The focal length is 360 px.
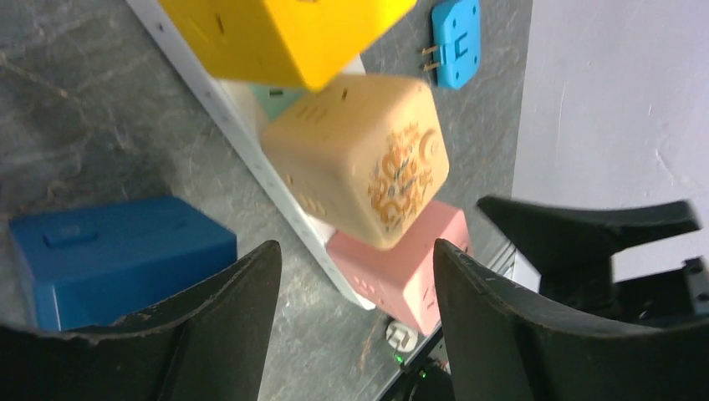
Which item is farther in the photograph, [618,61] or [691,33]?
[618,61]

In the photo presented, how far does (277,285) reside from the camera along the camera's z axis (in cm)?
14.2

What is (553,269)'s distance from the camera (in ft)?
0.856

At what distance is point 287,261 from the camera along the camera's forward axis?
0.235m

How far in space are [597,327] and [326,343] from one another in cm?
25.8

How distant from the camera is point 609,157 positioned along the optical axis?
46.6 cm

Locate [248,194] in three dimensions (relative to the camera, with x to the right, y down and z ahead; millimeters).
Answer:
(-61, -4, 199)

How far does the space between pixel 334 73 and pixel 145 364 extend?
0.084 m

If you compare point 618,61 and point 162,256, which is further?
point 618,61

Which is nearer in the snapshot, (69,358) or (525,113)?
(69,358)

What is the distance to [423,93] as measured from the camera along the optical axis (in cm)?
14.1

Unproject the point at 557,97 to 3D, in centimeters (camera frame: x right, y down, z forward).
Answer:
(25.9, -13.7, 47.3)

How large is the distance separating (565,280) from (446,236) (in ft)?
0.376

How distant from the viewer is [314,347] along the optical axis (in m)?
0.283

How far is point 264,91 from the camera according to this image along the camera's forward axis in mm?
153

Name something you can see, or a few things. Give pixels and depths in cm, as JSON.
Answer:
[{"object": "dark blue cube", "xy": [117, 251], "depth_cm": 11.5}, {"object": "tan cube", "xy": [359, 159], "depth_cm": 12.7}]

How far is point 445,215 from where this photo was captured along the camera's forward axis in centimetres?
19.3

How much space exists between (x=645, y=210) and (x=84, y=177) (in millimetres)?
302
